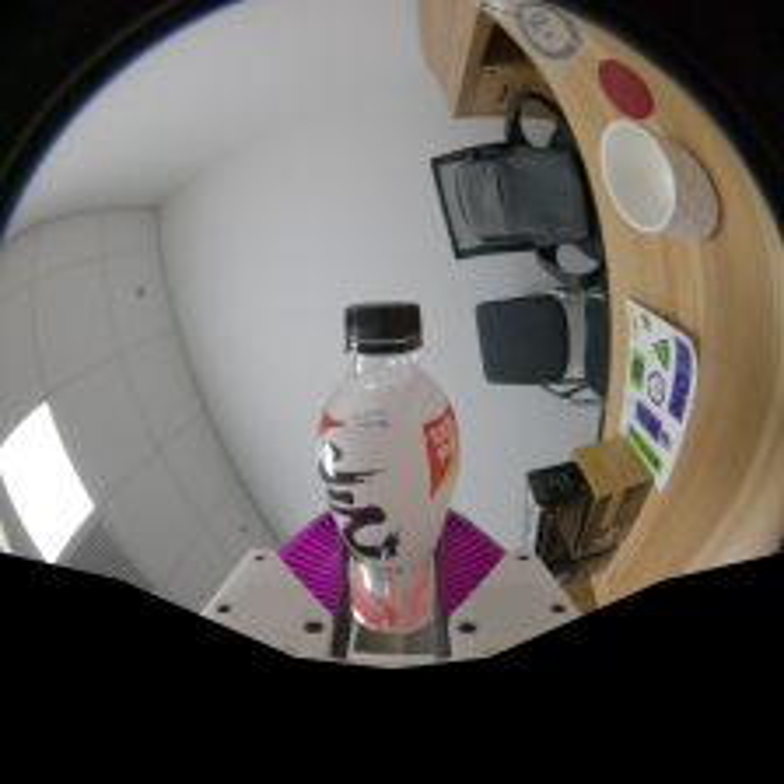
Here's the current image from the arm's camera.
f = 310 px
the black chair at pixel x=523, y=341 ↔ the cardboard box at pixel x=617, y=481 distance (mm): 974
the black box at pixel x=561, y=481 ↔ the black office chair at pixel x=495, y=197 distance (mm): 838
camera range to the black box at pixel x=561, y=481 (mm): 318
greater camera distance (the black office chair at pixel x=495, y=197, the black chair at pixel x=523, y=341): black chair
